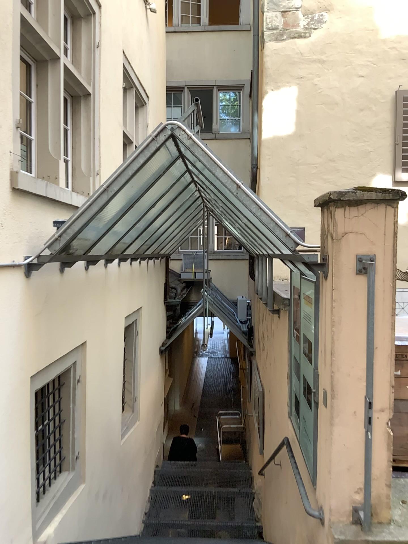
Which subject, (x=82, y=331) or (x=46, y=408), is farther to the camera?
(x=82, y=331)

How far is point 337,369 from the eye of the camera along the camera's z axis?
2467 millimetres

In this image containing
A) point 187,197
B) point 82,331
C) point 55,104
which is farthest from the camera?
point 187,197

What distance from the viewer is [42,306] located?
124 inches

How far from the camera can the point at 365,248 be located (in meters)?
2.41

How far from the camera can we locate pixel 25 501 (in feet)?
9.46

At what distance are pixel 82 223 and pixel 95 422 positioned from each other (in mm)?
2617

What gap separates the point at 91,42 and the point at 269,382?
4027 millimetres

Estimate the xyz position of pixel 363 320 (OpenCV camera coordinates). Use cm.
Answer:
(84, 27, 243)

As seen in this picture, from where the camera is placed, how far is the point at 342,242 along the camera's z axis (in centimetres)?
241

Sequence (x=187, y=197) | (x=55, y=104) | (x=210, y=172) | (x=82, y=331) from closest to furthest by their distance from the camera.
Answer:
(x=210, y=172) < (x=55, y=104) < (x=82, y=331) < (x=187, y=197)

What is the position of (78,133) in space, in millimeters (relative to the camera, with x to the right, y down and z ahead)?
(-1207, -1305, 4371)

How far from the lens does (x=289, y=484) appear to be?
398 cm

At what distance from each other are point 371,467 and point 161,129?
7.44ft

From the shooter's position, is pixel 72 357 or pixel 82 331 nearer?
pixel 72 357

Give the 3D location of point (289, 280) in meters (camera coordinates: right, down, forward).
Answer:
(0.81, 0.10, 4.38)

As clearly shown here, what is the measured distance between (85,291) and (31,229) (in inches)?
48.0

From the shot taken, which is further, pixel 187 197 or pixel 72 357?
pixel 187 197

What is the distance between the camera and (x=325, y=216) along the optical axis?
7.95 ft

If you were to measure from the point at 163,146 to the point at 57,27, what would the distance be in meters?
1.61

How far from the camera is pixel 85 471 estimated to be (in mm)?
4312

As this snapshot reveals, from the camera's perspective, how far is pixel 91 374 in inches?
177

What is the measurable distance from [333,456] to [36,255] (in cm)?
213
